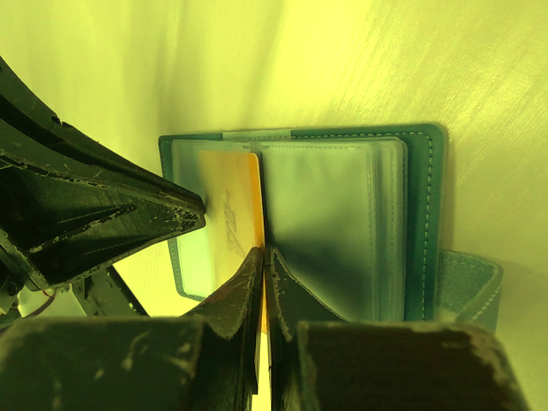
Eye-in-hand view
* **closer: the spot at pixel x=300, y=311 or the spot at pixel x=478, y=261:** the spot at pixel x=300, y=311
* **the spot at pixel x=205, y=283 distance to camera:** 20.3 centimetres
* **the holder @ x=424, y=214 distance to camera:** 10.7 centimetres
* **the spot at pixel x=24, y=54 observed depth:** 33.7 centimetres
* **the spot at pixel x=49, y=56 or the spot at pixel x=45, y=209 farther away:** the spot at pixel x=49, y=56
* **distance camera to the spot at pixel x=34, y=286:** 15.6 centimetres
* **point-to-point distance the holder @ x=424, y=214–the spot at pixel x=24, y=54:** 41.1 centimetres
